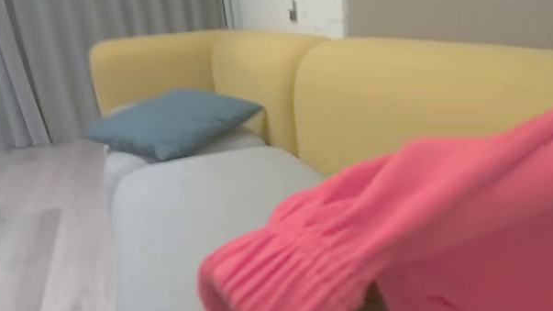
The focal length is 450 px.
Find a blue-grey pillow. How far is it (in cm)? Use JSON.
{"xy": [172, 123], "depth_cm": 151.8}
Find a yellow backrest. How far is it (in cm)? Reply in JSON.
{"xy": [384, 91], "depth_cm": 100.6}
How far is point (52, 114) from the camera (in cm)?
319.6
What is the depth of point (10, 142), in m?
3.115
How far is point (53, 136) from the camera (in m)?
3.244
